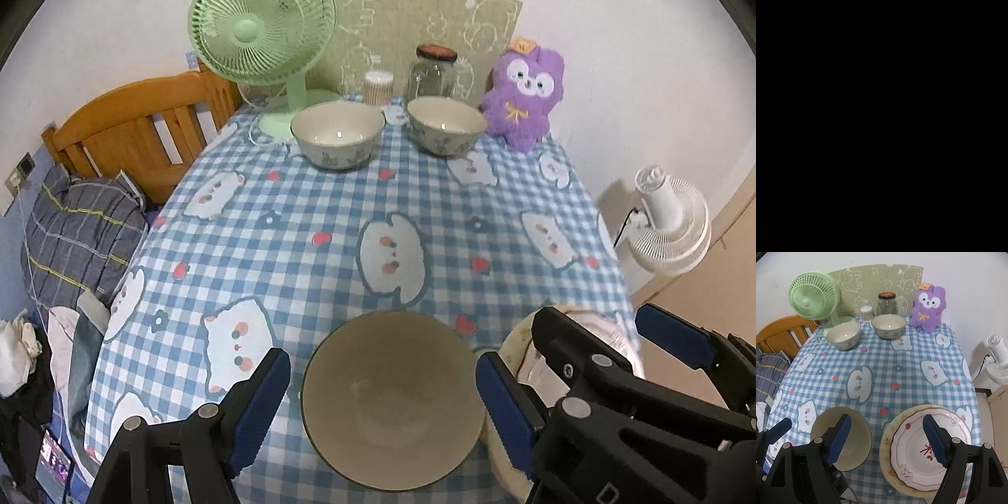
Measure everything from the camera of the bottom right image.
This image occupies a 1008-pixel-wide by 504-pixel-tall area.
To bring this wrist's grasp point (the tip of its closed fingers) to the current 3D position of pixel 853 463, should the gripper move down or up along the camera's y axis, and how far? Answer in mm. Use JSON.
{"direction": "down", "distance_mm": 103}

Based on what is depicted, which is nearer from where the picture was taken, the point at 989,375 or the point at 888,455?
the point at 888,455

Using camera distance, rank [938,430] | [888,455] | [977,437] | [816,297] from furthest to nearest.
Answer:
1. [816,297]
2. [977,437]
3. [888,455]
4. [938,430]

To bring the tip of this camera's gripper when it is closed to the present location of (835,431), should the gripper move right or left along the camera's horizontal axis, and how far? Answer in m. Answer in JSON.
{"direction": "left", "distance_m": 0.044}

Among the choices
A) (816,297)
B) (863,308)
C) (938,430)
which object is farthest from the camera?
(863,308)

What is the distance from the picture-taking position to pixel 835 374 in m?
0.362

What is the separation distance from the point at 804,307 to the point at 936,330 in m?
0.539

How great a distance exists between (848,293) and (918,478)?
0.715 metres

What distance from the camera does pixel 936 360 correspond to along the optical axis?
0.373 meters

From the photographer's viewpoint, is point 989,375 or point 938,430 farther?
point 989,375

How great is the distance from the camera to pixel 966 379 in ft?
1.053

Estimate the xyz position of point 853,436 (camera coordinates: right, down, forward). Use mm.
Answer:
(-56, 113, 209)

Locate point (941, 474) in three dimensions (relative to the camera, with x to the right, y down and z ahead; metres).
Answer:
(0.119, 0.196, 0.160)

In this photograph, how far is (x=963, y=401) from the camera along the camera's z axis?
282 mm

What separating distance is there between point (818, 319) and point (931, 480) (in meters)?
0.612

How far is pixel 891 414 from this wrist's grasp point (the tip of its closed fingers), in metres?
0.161

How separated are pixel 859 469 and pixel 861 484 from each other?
0.041 m

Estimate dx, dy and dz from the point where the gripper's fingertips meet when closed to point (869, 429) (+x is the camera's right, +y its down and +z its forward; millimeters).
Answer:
(-30, 47, 71)

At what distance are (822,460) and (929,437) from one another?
0.285 feet

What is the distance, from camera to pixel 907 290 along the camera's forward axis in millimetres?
426

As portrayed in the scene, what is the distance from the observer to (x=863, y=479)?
0.637 feet

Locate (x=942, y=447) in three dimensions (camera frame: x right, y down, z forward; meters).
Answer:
(0.041, 0.047, 0.064)

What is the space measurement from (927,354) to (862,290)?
41.7 centimetres

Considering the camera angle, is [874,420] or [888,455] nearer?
[888,455]

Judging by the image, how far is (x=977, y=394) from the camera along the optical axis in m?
1.026

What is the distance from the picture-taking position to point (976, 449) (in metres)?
0.055

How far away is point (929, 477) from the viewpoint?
6.34 inches
